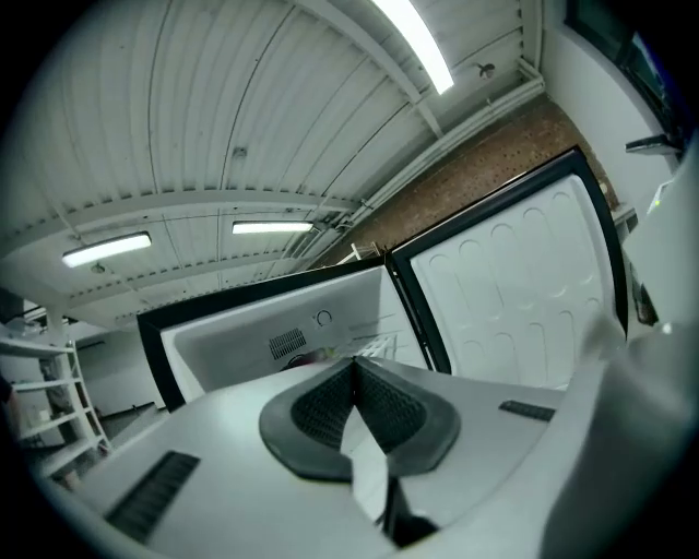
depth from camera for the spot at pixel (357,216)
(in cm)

307 cm.

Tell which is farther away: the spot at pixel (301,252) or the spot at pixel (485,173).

The spot at pixel (301,252).

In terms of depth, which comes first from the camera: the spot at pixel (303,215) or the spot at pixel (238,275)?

The spot at pixel (303,215).

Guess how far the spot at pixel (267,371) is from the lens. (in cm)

31 cm.

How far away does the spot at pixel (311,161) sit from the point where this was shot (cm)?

180 cm.

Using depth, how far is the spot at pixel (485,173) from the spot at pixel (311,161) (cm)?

240 cm.

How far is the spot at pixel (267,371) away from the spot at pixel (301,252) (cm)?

365 cm.

